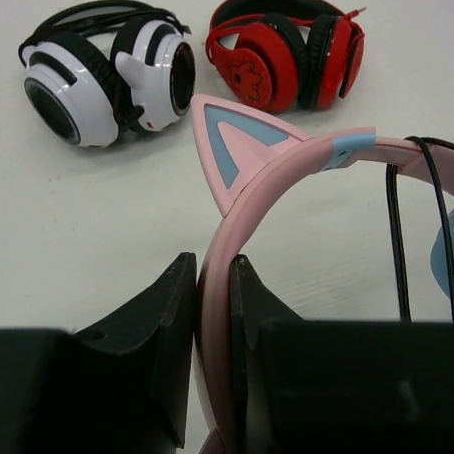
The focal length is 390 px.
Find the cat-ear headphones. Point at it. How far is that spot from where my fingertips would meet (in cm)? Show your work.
Where the fingertips would meet: pixel (212, 262), depth ≈ 14.9 cm
Cat-ear headphones: pixel (86, 94), depth ≈ 30.5 cm
Ahead = object depth − fingertip depth = 30.5 − 14.9 = 15.6 cm
Right of the fingertips ≈ -10.5 cm
Down from the fingertips ≈ -11.4 cm
Distance = √(ahead² + right² + down²) = √(15.6² + (-10.5)² + (-11.4)²) = 22.0 cm
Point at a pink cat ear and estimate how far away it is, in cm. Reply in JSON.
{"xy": [239, 138], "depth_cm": 15.6}
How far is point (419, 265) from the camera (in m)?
0.339
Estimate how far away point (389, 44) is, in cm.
47.9
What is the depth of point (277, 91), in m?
0.364
